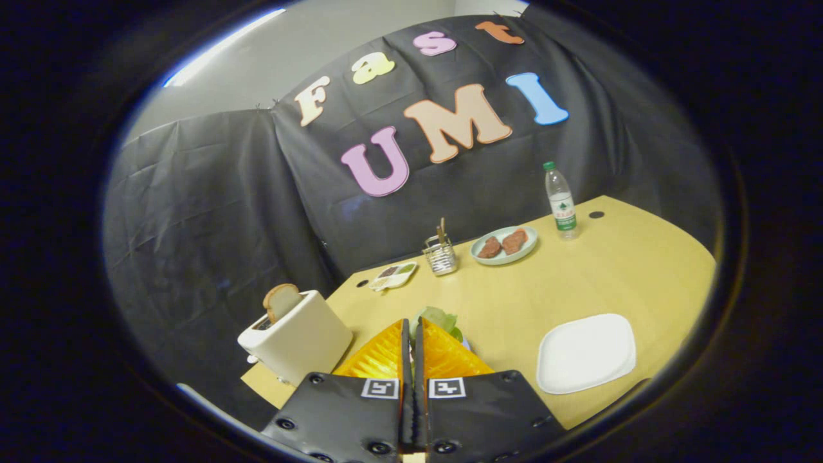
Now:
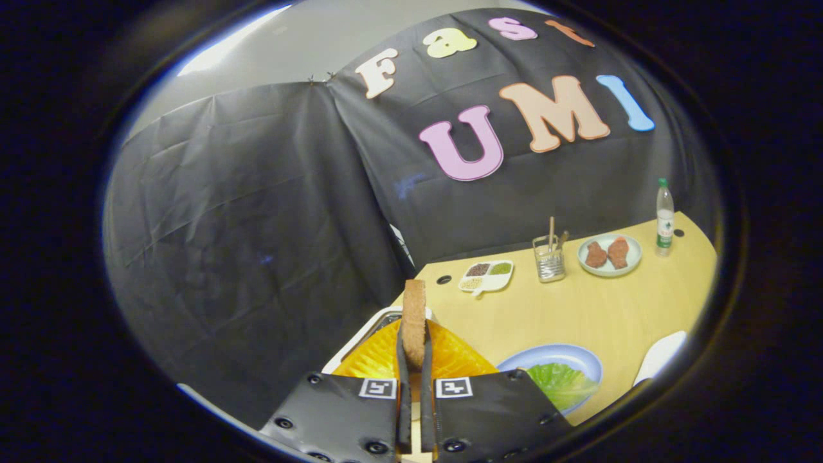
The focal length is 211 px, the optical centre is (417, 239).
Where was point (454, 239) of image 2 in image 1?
[374, 249]
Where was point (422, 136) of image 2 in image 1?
[343, 159]
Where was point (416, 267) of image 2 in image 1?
[344, 276]
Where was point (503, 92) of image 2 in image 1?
[407, 112]
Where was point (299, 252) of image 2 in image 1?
[241, 264]
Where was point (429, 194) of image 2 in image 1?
[349, 210]
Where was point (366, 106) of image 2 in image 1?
[300, 133]
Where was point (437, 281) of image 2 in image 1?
[357, 285]
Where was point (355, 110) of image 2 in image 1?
[291, 137]
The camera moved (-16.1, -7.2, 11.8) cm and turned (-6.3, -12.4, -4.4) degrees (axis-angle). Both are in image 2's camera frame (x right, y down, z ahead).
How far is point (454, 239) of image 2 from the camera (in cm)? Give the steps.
Same point in image 1: (374, 249)
Lens distortion: small
Without the rotation = (374, 249) rotated by (6.3, 12.4, 4.4) degrees = (420, 224)
Shift in x = 420 − 454 = -34 px
Pixels from centre = 420 − 417 = 3 px
Depth = (focal length × move right − pixels from centre × move ahead) ÷ shift = (211 × (-16.1) − 3 × 11.8) ÷ (-34) = (-3397.1 − 35.4) ÷ (-34) = -3432.5 ÷ (-34) = 101.0 cm
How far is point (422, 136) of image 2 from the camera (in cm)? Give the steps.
Same point in image 1: (343, 159)
Lens distortion: too large to triangulate
Estimated depth ≈ 88.6 cm
